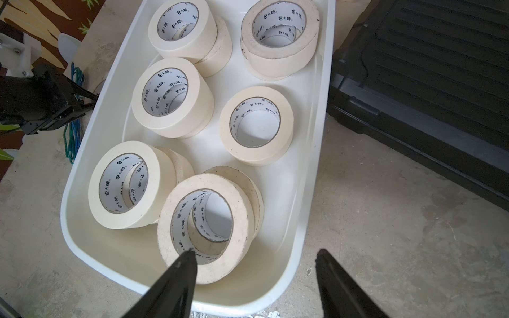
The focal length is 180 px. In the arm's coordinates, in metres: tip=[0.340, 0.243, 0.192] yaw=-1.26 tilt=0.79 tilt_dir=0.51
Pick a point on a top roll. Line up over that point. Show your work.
Top roll: pixel (280, 27)
Going straight down, the gripper lands at: (276, 235)
Gap right in the image ~ 0.018 m
Gap up in the image ~ 0.320 m
Image right, in the arm's axes = (cos(yaw), sin(yaw)) = (cos(-1.26), sin(-1.26)) = (0.306, -0.952)
Image up, in the arm's axes = (-sin(yaw), cos(yaw)) = (0.952, 0.306)
Move = gap right * image right + gap up * image up = 0.018 * (0.306, -0.952) + 0.320 * (0.952, 0.306) = (0.310, 0.081) m
Target = tip + move = (0.340, 0.243) + (0.310, 0.081) = (0.650, 0.324) m
Distance to move = sqrt(0.310**2 + 0.081**2) = 0.320 m
Lined up before the move (within 0.02 m)? 0.320 >= 0.02, so no
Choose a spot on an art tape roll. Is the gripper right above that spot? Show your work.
Art tape roll: pixel (177, 42)
Going straight down, the gripper lands at: (276, 235)
Gap right in the image ~ -0.150 m
Gap up in the image ~ 0.280 m
Image right, in the arm's axes = (cos(yaw), sin(yaw)) = (cos(-1.26), sin(-1.26)) = (0.306, -0.952)
Image up, in the arm's axes = (-sin(yaw), cos(yaw)) = (0.952, 0.306)
Move = gap right * image right + gap up * image up = -0.150 * (0.306, -0.952) + 0.280 * (0.952, 0.306) = (0.221, 0.228) m
Target = tip + move = (0.340, 0.243) + (0.221, 0.228) = (0.561, 0.471) m
Distance to move = sqrt(0.221**2 + 0.228**2) = 0.318 m
Lined up (within 0.02 m)? 0.318 >= 0.02, so no
